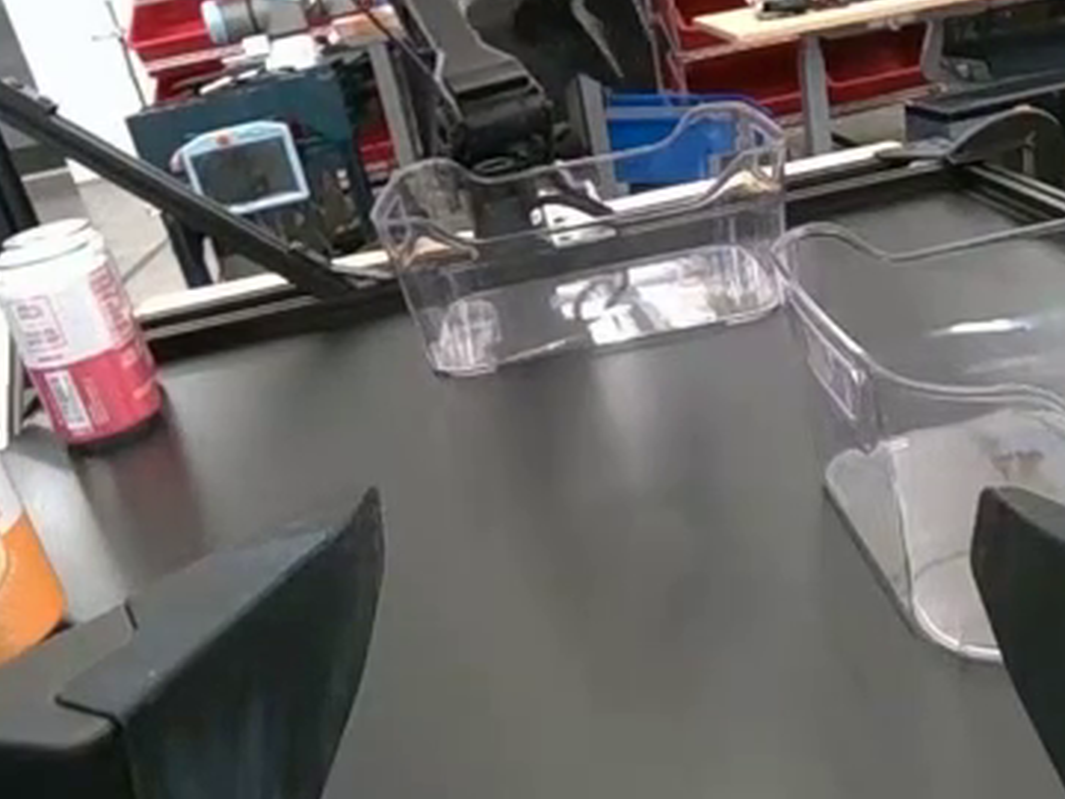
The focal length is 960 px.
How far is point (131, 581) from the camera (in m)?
0.454
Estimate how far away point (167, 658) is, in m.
0.065
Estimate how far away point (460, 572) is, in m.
0.410
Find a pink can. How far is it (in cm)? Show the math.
Position in the image: (60, 291)
Edge pixels: (34, 227), (118, 433)
Apparent size = √((118 - 34)² + (433 - 227)²) = 222 px
Physical size ≈ 14.2 cm
Distance = focal length × physical size / apparent size = 960 × 14.2 / 222 = 61.4 cm
